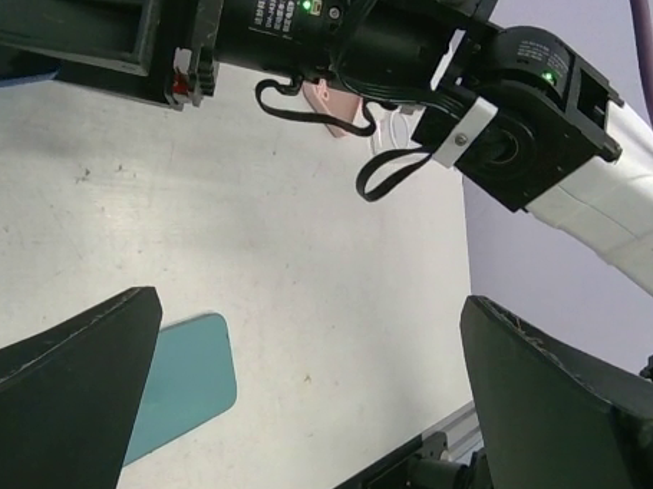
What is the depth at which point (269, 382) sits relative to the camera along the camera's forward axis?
459 mm

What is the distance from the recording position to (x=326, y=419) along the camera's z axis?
1.705 feet

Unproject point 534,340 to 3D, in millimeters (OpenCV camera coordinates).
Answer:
(39, 18, 106)

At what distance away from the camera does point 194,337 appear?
391 mm

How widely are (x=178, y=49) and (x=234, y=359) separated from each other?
24.9 centimetres

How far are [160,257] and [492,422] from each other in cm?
29.5

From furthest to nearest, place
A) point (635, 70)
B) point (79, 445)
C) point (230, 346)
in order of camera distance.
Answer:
1. point (635, 70)
2. point (230, 346)
3. point (79, 445)

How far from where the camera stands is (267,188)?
473 mm

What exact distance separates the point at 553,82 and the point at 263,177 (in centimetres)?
26.6

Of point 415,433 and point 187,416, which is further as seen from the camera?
point 415,433

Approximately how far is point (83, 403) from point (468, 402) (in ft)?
2.513

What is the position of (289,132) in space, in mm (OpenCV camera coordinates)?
(-33, -100, 503)

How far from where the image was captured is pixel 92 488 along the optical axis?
0.369ft

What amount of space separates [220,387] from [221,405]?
13 millimetres

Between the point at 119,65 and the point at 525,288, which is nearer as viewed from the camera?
the point at 119,65

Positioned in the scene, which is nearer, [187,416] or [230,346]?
[187,416]

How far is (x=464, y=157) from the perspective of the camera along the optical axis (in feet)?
0.908

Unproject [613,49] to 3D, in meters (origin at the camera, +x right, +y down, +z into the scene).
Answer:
(0.408, -0.277, 0.791)

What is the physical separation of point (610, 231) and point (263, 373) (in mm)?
278

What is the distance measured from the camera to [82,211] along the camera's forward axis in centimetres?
33.1

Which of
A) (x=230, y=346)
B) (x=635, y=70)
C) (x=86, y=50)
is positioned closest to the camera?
(x=86, y=50)

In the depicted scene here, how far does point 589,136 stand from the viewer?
0.252 meters

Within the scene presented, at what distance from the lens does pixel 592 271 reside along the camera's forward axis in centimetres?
81.0
